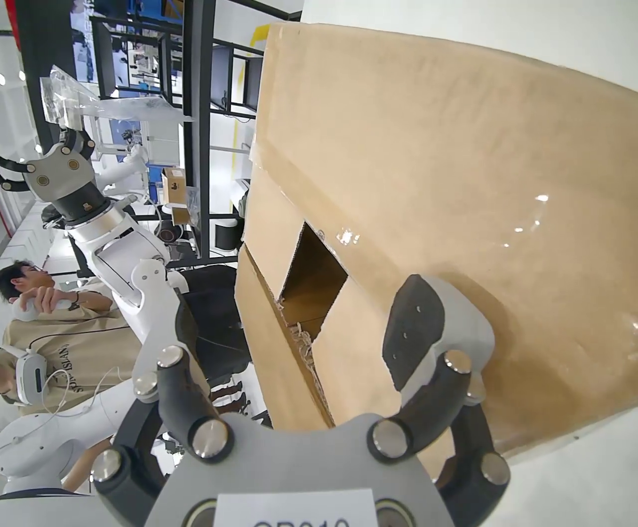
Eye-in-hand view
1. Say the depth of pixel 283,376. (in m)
0.260 m.
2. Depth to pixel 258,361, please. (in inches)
12.4 in.
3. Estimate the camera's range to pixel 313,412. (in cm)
21.9 cm.
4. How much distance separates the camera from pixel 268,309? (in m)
0.278 m.
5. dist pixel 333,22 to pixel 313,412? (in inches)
20.9 in.
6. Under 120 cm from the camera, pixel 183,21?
Yes.
